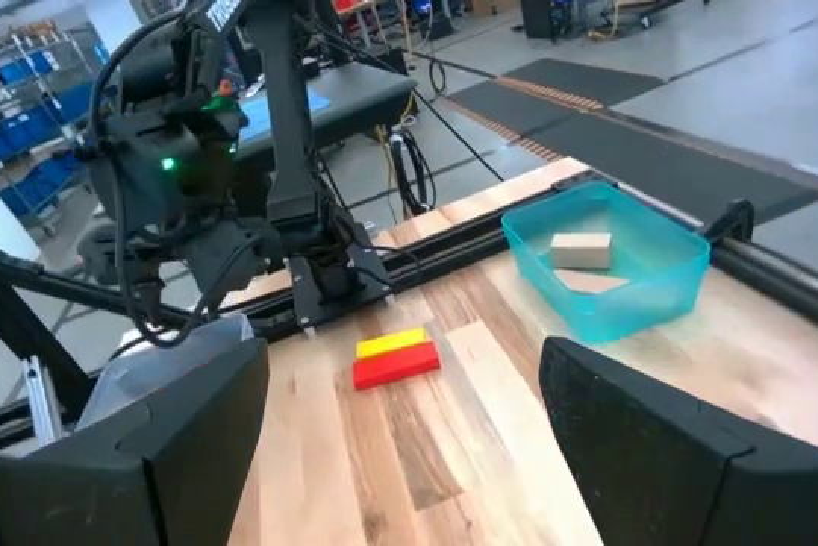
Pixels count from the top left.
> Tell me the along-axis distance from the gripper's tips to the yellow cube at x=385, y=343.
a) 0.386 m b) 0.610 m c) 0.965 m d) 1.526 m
a)
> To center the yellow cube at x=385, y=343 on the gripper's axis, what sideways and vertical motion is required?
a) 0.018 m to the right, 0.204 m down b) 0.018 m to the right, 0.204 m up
a)
